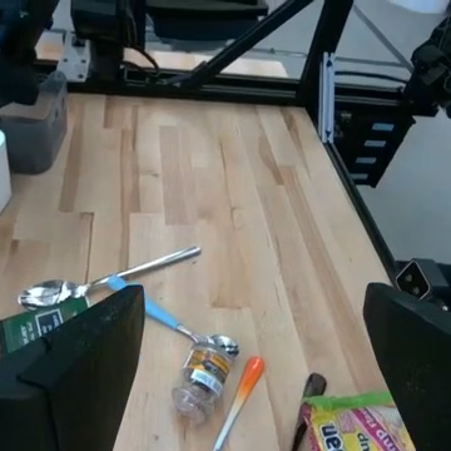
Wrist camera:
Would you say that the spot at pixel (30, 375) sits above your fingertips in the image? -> No
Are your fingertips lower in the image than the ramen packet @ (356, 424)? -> No
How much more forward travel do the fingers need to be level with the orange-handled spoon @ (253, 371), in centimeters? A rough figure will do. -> 22 cm
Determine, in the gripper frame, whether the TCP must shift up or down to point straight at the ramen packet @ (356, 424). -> Down
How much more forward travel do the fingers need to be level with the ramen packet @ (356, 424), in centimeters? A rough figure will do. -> 15 cm
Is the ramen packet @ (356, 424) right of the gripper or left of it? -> Right
